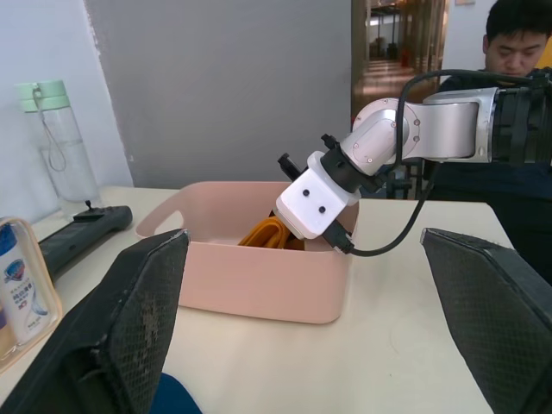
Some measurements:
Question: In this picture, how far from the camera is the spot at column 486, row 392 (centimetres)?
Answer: 7.2 cm.

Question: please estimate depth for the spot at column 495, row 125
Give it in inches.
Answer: 10.6 in.

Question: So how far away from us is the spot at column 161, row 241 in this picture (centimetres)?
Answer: 8.5 cm.

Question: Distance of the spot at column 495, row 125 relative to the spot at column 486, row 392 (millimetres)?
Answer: 258 mm.

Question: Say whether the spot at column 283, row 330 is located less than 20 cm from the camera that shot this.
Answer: No.

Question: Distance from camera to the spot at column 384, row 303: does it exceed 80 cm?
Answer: No.

